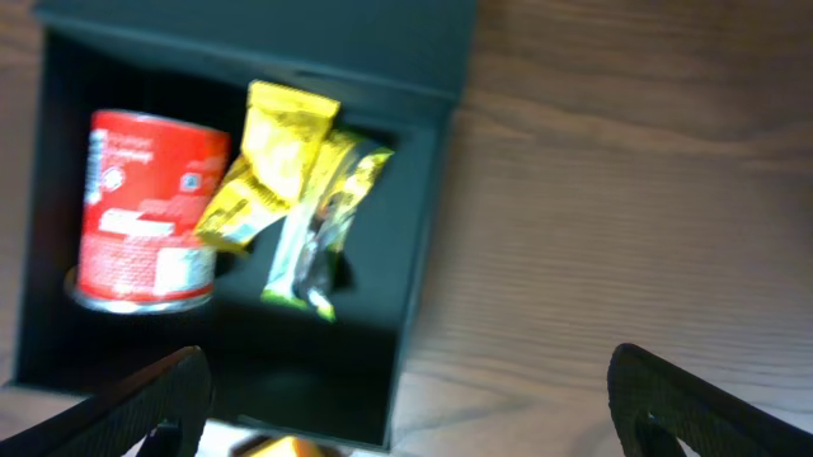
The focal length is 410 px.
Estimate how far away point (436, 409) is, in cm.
29.0
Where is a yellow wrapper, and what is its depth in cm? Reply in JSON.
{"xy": [288, 118], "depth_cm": 22.4}
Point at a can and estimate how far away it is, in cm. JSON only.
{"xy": [156, 156], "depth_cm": 20.5}
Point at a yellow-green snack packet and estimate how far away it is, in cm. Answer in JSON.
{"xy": [320, 217], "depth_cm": 23.7}
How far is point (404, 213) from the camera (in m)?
0.273
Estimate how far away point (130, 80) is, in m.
0.244
